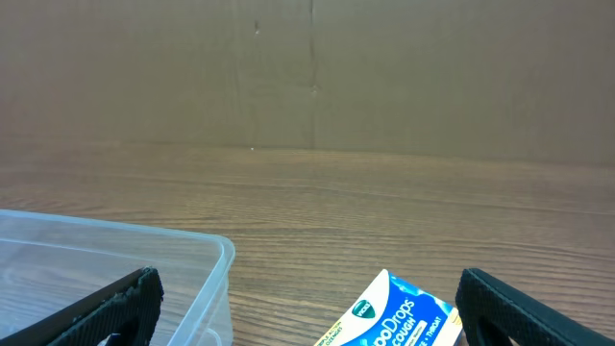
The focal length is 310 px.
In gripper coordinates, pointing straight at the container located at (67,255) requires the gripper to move down.
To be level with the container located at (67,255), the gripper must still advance 15.7 centimeters.
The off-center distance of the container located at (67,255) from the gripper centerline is 22.3 centimeters left.
